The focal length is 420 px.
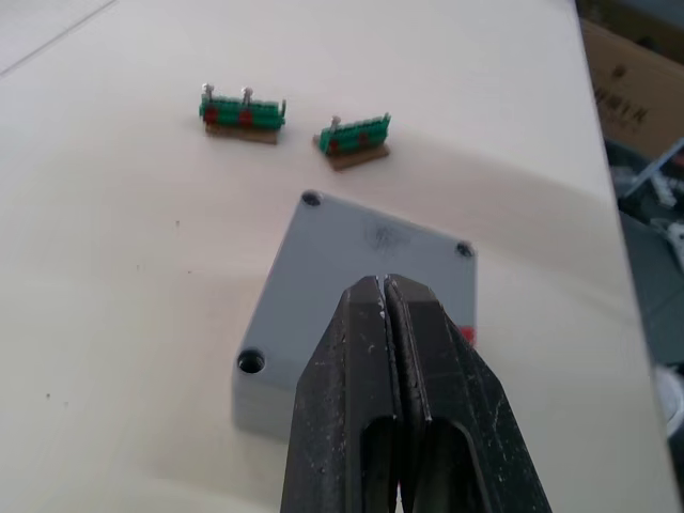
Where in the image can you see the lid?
[363, 273]

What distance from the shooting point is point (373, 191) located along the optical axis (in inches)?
9.76

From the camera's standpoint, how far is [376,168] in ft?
0.85

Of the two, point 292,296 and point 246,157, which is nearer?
point 292,296

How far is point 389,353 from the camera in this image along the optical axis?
0.07 meters

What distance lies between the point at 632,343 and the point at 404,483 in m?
0.23

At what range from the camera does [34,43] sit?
9.88 inches

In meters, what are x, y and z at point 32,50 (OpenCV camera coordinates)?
(-0.186, -0.122, 0.247)

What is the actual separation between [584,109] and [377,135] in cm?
23.7

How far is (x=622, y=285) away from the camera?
0.26m

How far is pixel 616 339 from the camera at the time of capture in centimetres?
23.1

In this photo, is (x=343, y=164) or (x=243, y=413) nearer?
(x=243, y=413)

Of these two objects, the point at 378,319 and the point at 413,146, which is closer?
the point at 378,319

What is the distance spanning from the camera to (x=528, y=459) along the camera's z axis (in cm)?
5.6

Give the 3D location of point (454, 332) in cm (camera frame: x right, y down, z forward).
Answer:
(1.9, 1.3, 7.1)

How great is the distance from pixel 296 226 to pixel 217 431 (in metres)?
0.08

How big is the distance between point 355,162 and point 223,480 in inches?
7.05

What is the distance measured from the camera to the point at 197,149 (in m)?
0.23
